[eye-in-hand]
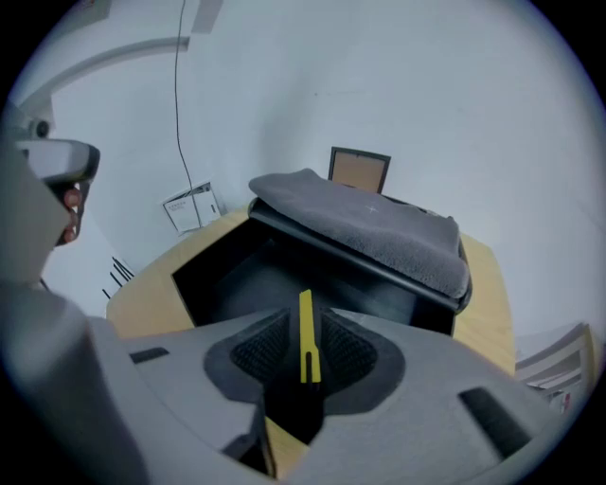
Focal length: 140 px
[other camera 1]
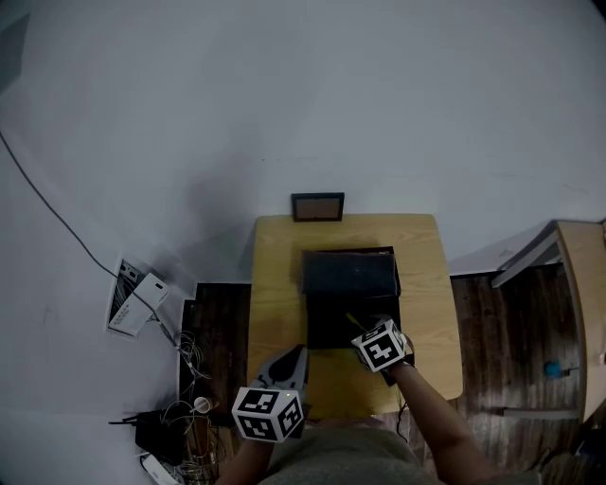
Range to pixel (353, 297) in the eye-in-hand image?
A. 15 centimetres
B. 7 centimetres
A
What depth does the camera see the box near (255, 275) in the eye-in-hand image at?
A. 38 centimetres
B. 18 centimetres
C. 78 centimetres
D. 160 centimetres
B
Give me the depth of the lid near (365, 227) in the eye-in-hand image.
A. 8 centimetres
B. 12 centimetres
B
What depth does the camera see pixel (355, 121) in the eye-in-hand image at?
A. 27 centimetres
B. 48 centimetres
A
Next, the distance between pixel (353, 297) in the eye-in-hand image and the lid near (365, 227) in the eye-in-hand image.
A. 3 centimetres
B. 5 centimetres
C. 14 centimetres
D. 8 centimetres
D
